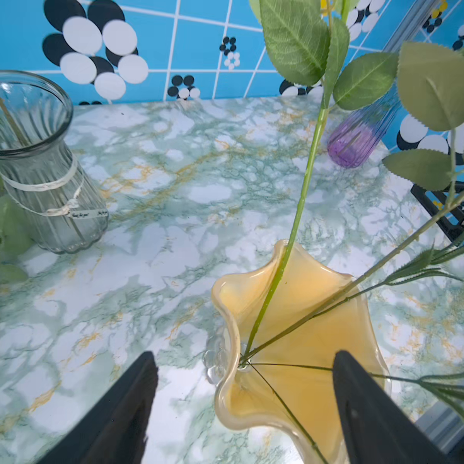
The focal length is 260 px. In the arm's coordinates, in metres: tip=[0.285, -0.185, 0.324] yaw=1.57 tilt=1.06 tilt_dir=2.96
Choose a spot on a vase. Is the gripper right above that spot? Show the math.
Vase: pixel (48, 184)
Where the gripper would land: (172, 384)
Offset right in the picture ≈ -0.161 m
Offset up in the picture ≈ 0.165 m
Picture right, in the arm's axes = (cos(yaw), sin(yaw)) = (cos(1.57), sin(1.57)) = (0.001, 1.000)
Picture up, in the arm's axes = (-sin(yaw), cos(yaw)) = (-1.000, 0.001)
Move = offset right * picture right + offset up * picture up = -0.161 * (0.001, 1.000) + 0.165 * (-1.000, 0.001) = (-0.165, -0.161) m
New position = tip + move = (0.285, -0.185) + (-0.165, -0.161) = (0.120, -0.346) m
Distance to move = sqrt((-0.165)^2 + (-0.161)^2) = 0.231 m
Lined up (within 0.02 m)? 0.231 >= 0.02, so no
